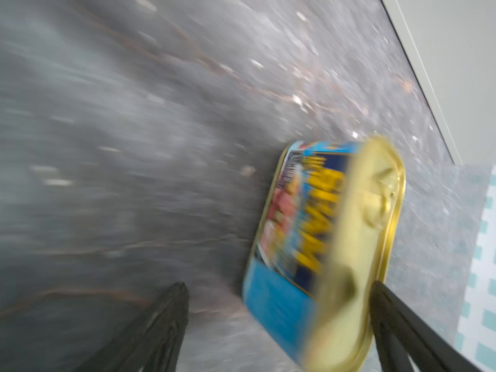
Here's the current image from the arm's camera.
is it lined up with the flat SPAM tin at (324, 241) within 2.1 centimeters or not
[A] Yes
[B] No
B
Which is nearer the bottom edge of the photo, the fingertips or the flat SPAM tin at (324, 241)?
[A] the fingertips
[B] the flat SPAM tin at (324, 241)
A
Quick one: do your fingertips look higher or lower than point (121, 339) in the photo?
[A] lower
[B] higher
B
